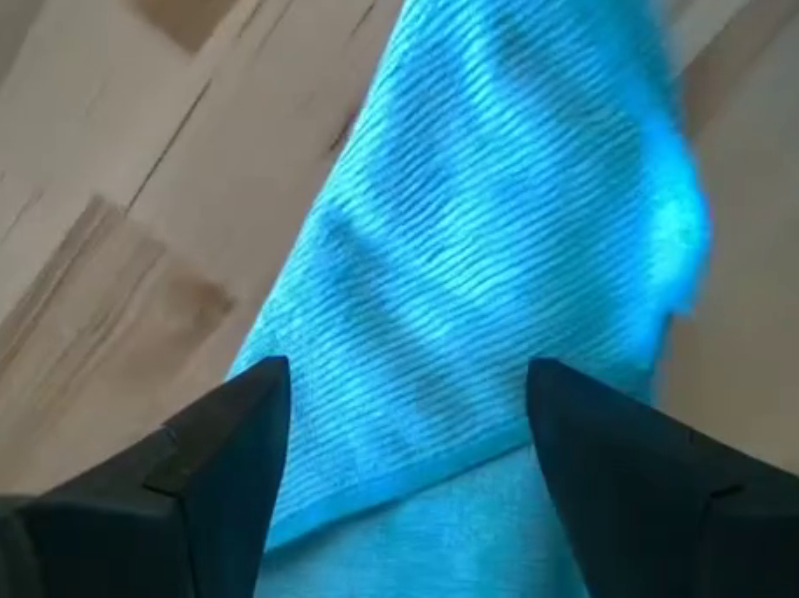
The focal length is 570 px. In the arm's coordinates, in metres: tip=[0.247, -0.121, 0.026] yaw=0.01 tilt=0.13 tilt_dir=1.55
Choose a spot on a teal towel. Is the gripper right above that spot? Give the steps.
Teal towel: at (502, 245)
Going straight down, the gripper lands at: (412, 368)
Offset right in the image ≈ 0.018 m
Offset up in the image ≈ 0.026 m
Image right, in the arm's axes = (cos(yaw), sin(yaw)) = (cos(0.01), sin(0.01)) = (1.000, 0.010)
Image up, in the arm's axes = (-sin(yaw), cos(yaw)) = (-0.010, 1.000)
Move = offset right × image right + offset up × image up = 0.018 × (1.000, 0.010) + 0.026 × (-0.010, 1.000) = (0.018, 0.026) m
New position = tip + move = (0.247, -0.121) + (0.018, 0.026) = (0.265, -0.095) m
Distance to move = √(0.018² + 0.026²) = 0.032 m
Lined up (within 0.02 m)? 0.032 ≥ 0.02, so no
